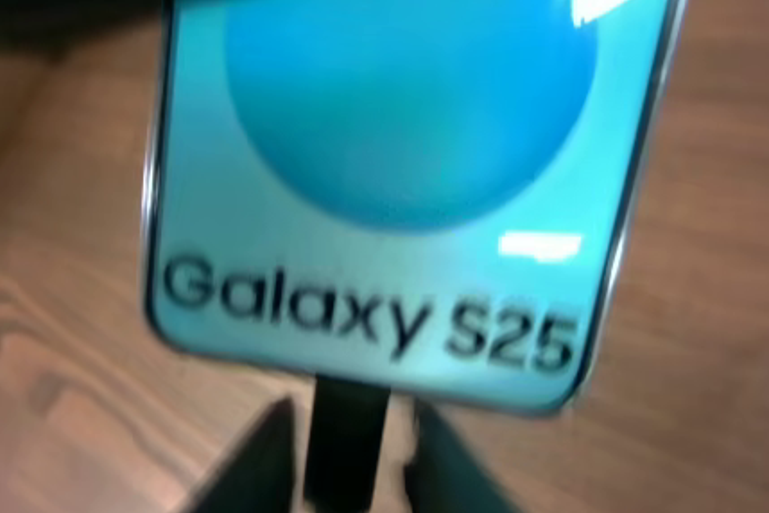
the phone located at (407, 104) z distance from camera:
8 cm
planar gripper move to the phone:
1 cm to the right, 5 cm up
